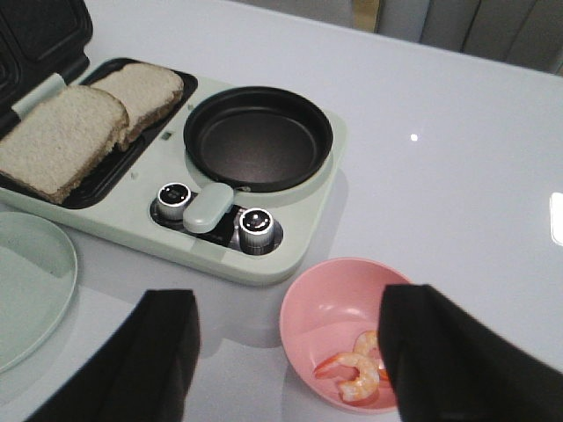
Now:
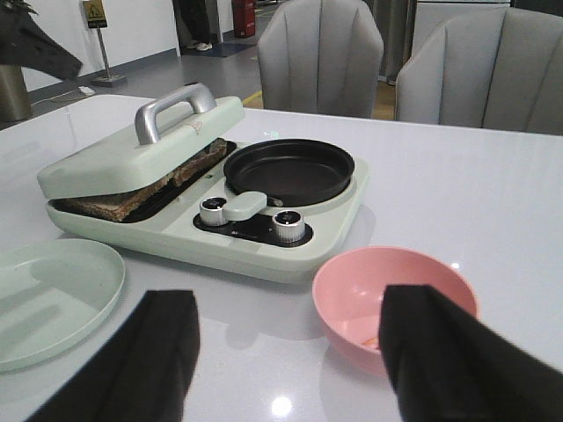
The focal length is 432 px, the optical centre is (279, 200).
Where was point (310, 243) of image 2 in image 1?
[279, 252]
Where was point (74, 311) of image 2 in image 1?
[23, 309]
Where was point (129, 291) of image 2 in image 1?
[82, 280]
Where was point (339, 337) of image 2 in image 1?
[305, 382]
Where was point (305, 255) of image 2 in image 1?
[273, 267]
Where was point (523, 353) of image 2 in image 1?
on the gripper
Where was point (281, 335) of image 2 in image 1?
[245, 341]
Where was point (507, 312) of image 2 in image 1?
hidden
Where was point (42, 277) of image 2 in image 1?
out of view
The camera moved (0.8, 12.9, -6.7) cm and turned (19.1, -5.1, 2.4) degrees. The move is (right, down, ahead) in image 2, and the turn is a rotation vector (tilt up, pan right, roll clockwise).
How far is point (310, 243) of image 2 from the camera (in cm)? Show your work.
In image 1: (279, 252)
Lens distortion: small
Without the rotation = (279, 252) rotated by (-19.1, 5.1, -2.4) degrees = (326, 410)
Parallax in y = 410 - 243 = 167 px
Pixels from centre = 410 - 200 = 210 px
Depth = (focal length * move down - pixels from centre * move ahead) / parallax = (432 * 12.9 - 210 * (-6.7)) / 167 = (5572.8 - (-1407)) / 167 = 6979.8 / 167 = 41.8 cm
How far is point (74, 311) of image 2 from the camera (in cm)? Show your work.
In image 1: (23, 309)
Lens distortion: small
Without the rotation = (23, 309) rotated by (-19.1, 5.1, -2.4) degrees = (46, 484)
Parallax in y = 484 - 311 = 173 px
Pixels from centre = 484 - 200 = 284 px
Depth = (focal length * move down - pixels from centre * move ahead) / parallax = (432 * 12.9 - 284 * (-6.7)) / 173 = (5572.8 - (-1902.8)) / 173 = 7475.6 / 173 = 43.2 cm
